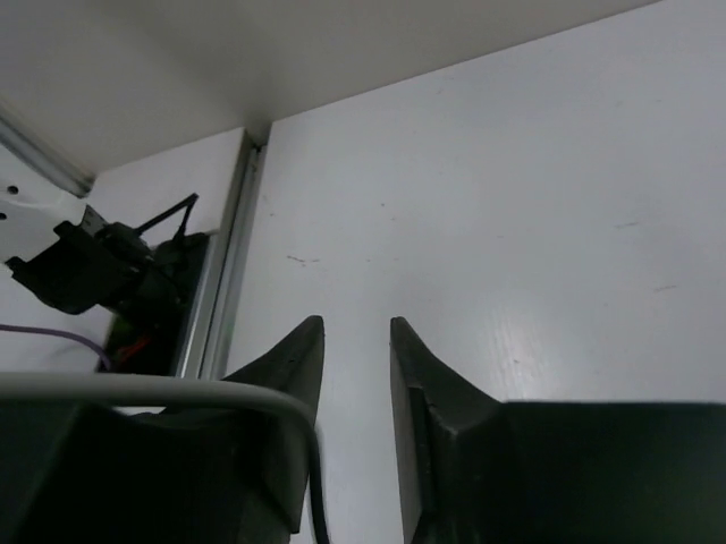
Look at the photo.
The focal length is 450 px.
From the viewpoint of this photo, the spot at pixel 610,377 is 30.8 cm away.
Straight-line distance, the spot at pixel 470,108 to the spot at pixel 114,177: 54.5 cm.
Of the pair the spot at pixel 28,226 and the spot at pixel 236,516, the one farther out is the spot at pixel 28,226.
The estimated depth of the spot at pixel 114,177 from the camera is 68.6 cm.
